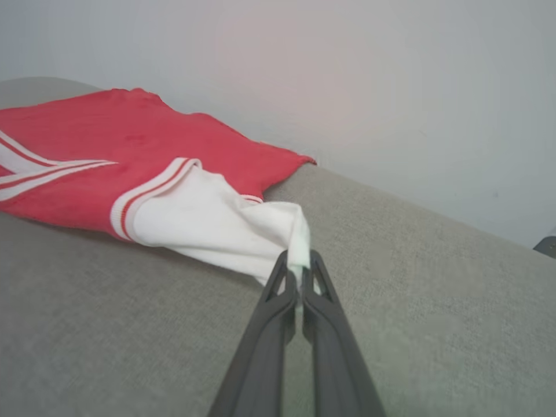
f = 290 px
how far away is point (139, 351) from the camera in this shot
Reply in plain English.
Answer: It's about 16.9 centimeters away.
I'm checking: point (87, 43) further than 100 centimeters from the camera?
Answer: No.
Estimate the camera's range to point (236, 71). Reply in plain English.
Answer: The depth is 50.0 centimeters.
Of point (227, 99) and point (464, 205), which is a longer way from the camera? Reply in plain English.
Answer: My answer is point (227, 99).
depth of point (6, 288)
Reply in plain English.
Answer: Maybe 19.2 centimeters.
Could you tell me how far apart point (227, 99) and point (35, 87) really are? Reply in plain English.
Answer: Around 29.1 centimeters.
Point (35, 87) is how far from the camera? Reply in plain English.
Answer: Around 44.5 centimeters.
